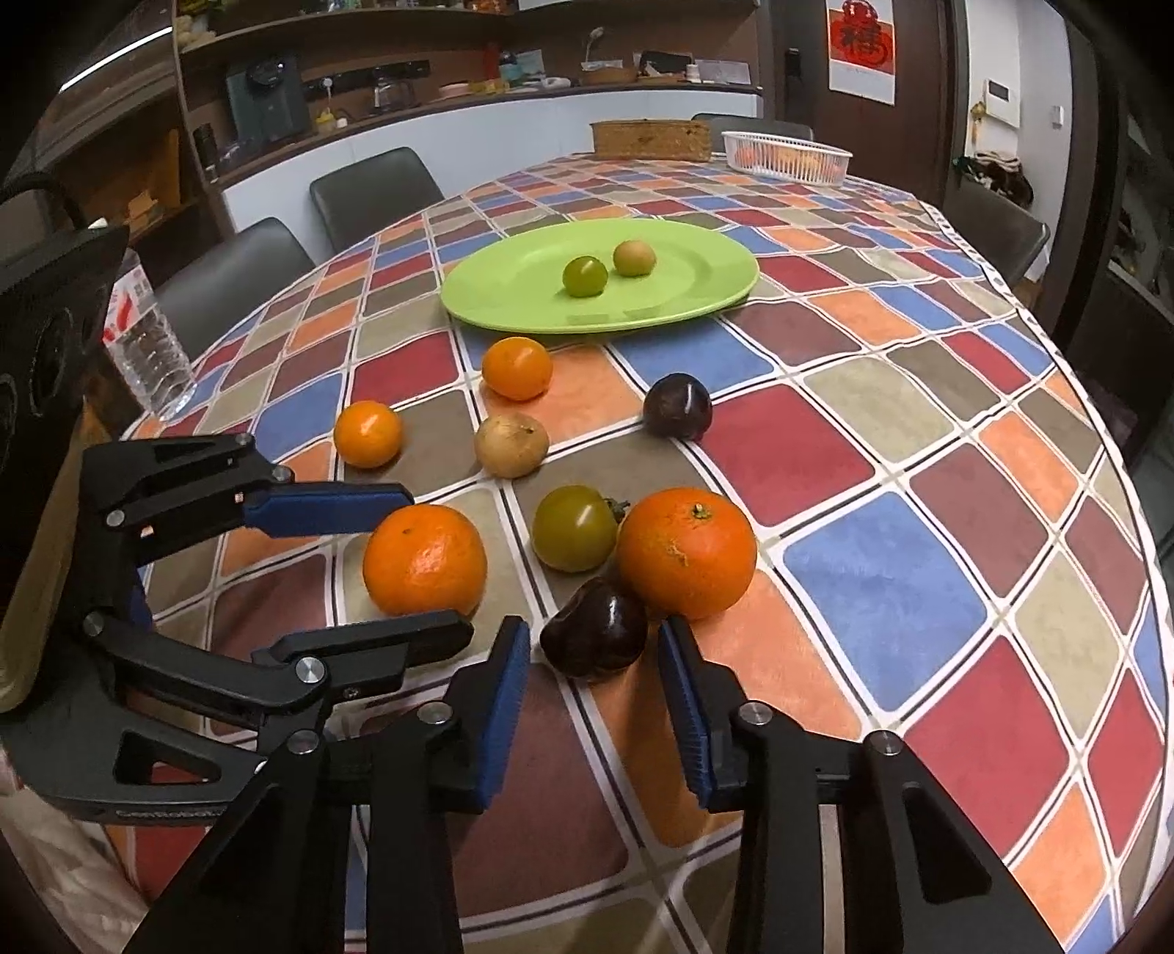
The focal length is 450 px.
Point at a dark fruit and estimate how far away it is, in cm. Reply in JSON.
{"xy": [596, 637], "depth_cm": 11.3}
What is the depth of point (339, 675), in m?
0.091
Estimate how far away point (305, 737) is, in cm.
6.4
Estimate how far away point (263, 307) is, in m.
0.421
